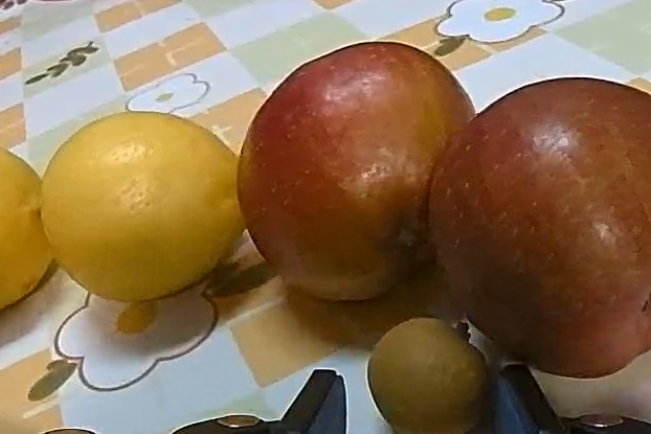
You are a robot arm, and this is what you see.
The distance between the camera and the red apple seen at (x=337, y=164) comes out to 18.1 centimeters.
